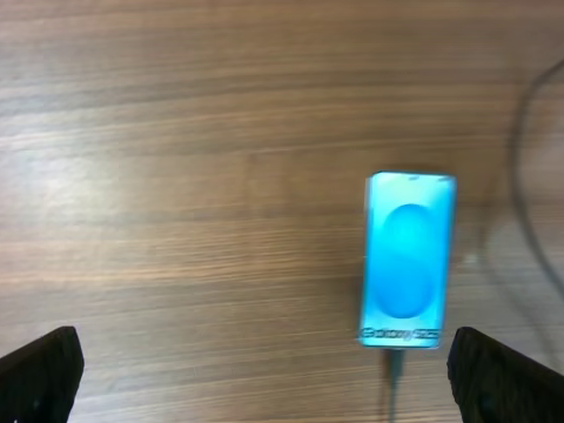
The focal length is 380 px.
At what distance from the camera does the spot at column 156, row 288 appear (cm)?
29.9 cm

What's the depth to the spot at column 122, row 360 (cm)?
30.1 cm

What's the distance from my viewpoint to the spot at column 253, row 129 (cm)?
29.8 cm

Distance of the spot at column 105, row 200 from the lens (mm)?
290 mm

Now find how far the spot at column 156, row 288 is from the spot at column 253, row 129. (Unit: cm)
14.7 cm

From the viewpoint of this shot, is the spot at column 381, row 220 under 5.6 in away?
no

